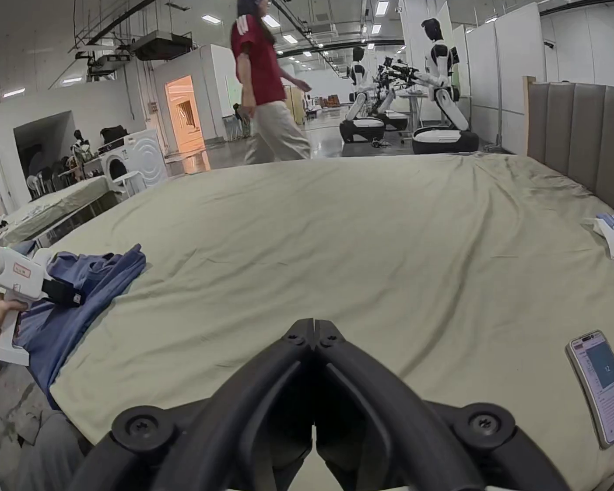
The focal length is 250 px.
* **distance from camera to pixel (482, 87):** 2.5m.
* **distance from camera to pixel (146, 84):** 5.5m.
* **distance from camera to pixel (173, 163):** 5.5m.
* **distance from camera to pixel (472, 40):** 2.3m.
